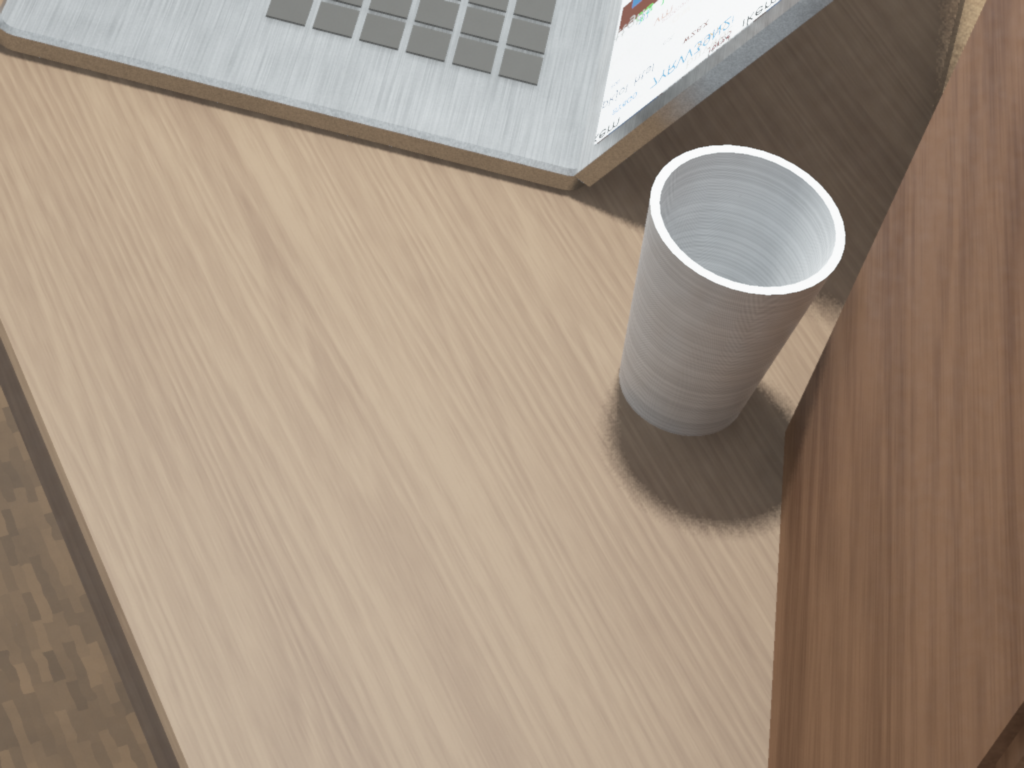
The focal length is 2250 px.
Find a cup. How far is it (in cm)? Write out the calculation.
Location: (706, 317)
Opposite edges: (628, 402), (785, 161)
Size in pixels = √((785 − 628)² + (402 − 161)²) = 288 px
Physical size ≈ 10.5 cm
Distance from the camera = focal length × physical size / size in pixels = 2250 × 10.5 / 288 = 82.0 cm
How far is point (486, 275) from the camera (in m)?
0.845
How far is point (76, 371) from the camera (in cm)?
78.0
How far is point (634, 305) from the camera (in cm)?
78.9
